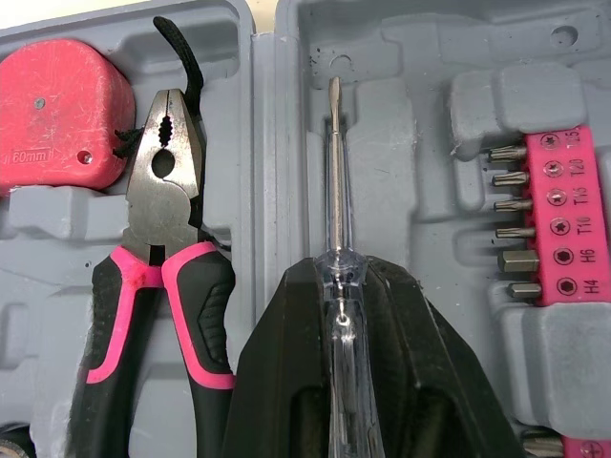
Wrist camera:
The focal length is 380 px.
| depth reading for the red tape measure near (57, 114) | 13.2 cm |
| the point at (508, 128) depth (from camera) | 10.5 cm |
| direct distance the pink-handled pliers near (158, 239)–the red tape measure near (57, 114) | 6.1 cm |
